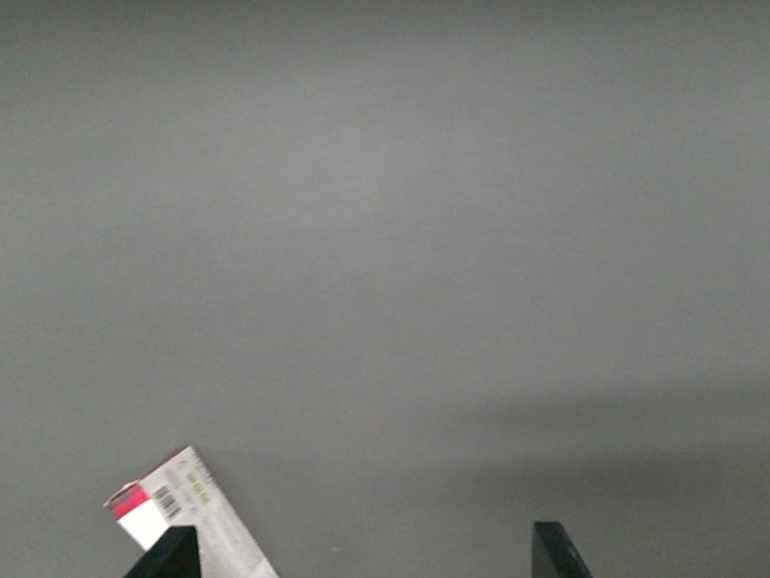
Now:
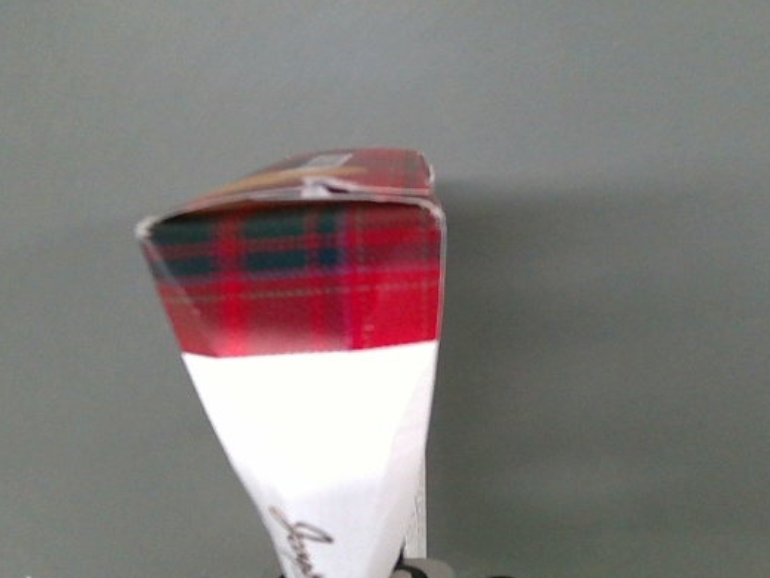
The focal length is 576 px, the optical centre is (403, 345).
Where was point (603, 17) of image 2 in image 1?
[453, 236]
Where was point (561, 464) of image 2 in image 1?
[467, 484]
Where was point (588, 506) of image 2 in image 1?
[489, 515]
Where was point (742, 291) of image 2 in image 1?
[557, 371]
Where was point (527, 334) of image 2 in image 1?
[435, 398]
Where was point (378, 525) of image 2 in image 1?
moved
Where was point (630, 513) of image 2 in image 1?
[517, 521]
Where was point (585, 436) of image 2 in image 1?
[479, 464]
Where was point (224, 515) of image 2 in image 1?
[264, 513]
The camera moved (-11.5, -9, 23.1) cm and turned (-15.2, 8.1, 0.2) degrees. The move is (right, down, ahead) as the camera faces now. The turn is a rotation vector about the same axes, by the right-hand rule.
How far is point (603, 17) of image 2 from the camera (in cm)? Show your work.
Match in image 1: (453, 236)
Lens distortion: small
With the camera's turn undone = (453, 236) rotated by (15.2, -8.1, -0.2) degrees = (371, 65)
Shift in x = 371 - 603 = -232 px
Pixels from centre = 371 - 403 = -32 px
Depth = (focal length * move right - pixels from centre * move ahead) / shift = (576 * (-11.5) - (-32) * 23.1) / (-232) = (-6624 - (-739.2)) / (-232) = -5884.8 / (-232) = 25.4 cm
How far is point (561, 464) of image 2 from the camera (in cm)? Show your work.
Match in image 1: (467, 484)
Lens distortion: small
With the camera's turn undone = (467, 484) rotated by (15.2, -8.1, -0.2) degrees = (384, 328)
Shift in x = 384 - 561 = -177 px
Pixels from centre = 384 - 403 = -19 px
Depth = (focal length * move right - pixels from centre * move ahead) / shift = (576 * (-11.5) - (-19) * 23.1) / (-177) = (-6624 - (-438.9)) / (-177) = -6185.1 / (-177) = 34.9 cm
